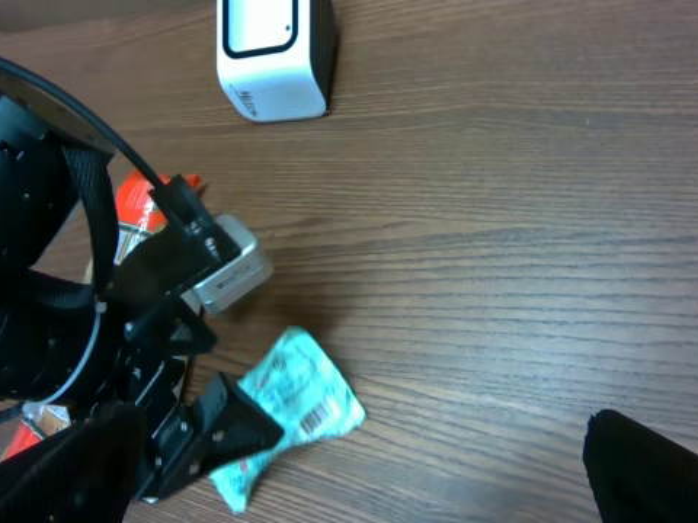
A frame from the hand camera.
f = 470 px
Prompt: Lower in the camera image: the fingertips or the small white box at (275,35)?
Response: the fingertips

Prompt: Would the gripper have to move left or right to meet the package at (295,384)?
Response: left

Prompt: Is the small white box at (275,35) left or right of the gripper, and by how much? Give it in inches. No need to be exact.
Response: 3in left

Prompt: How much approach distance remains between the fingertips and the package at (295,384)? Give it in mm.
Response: 198mm

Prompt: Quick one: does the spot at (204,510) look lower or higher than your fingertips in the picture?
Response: lower

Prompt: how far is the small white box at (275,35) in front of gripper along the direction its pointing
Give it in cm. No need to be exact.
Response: 35cm

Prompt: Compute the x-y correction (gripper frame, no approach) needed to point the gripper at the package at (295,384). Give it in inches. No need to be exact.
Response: 2in left, then 6in down

